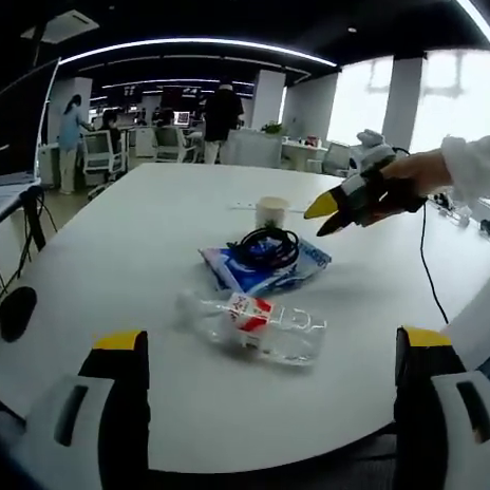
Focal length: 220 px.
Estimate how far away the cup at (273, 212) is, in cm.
44.8
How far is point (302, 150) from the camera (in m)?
3.580
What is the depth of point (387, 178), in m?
0.294
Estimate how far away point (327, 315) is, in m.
0.303
